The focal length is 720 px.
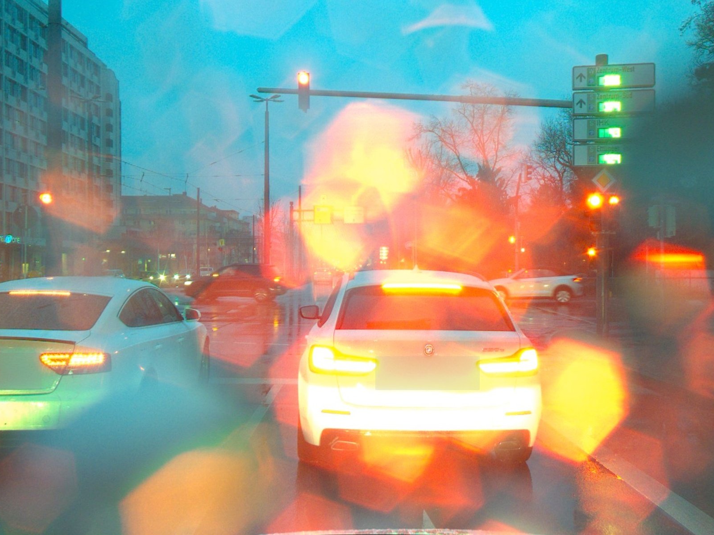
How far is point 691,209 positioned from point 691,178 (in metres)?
0.66

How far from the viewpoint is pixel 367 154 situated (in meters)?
68.7

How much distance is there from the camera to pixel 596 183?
16.4m

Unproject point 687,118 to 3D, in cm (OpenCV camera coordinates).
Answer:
(724, -312, 1563)

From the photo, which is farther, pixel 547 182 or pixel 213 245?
pixel 213 245

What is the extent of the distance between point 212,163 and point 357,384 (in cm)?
4519

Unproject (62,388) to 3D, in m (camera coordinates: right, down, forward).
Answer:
(-2.05, 0.80, 5.08)

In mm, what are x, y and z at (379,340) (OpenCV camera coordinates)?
(150, 470, 4832)

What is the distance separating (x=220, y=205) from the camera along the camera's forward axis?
48.6 metres

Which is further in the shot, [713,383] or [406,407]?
[713,383]

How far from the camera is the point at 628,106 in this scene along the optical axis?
52.6ft

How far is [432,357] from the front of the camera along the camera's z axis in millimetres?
4851

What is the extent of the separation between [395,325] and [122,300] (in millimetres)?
2511

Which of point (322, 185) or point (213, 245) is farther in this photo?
point (322, 185)

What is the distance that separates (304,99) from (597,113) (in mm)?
6796

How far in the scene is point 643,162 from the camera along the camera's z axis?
16.0 metres

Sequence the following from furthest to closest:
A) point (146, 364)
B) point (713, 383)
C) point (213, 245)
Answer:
point (213, 245) > point (713, 383) > point (146, 364)

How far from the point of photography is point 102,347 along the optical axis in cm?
527

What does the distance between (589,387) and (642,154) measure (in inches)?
496

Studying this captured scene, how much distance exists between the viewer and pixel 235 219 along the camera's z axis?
48.9 meters

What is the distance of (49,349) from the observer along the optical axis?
5.10 metres

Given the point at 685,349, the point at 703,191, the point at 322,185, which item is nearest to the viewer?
the point at 685,349

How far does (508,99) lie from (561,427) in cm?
1297
